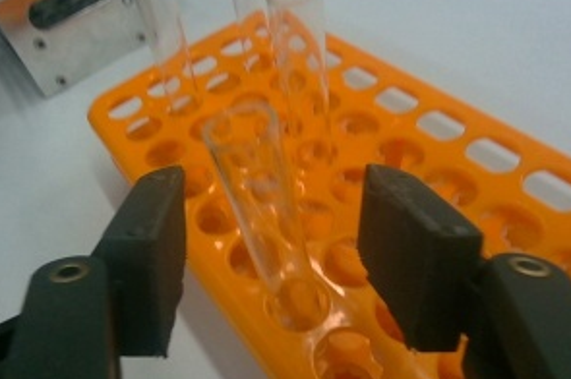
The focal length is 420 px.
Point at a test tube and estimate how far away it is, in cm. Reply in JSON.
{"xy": [165, 39], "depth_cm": 16.4}
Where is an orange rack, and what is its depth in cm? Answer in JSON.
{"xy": [552, 211], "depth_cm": 13.2}
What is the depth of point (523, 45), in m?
0.254
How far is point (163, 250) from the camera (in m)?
0.080
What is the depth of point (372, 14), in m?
0.305
